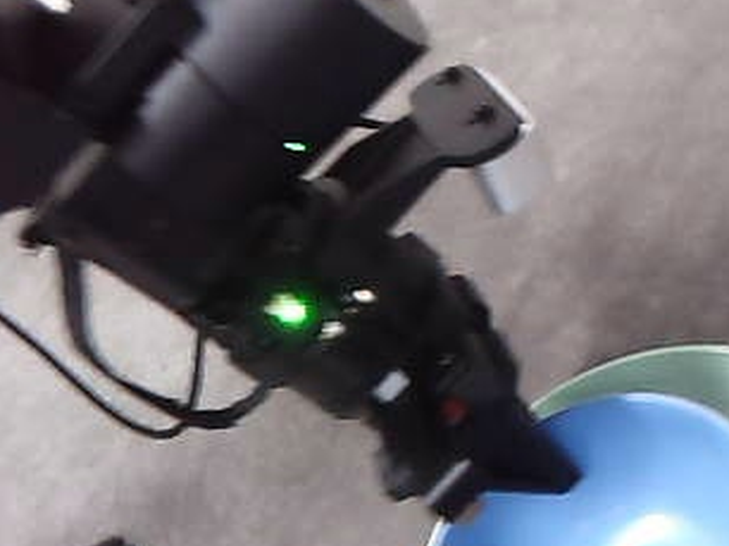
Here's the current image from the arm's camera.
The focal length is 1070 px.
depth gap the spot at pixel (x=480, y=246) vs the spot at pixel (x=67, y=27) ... 0.268m
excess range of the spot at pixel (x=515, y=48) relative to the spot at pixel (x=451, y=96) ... 0.339m
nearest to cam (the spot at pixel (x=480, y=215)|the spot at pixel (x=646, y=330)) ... the spot at pixel (x=646, y=330)
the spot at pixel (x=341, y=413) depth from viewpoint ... 0.346m
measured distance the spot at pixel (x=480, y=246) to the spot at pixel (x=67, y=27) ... 0.305m
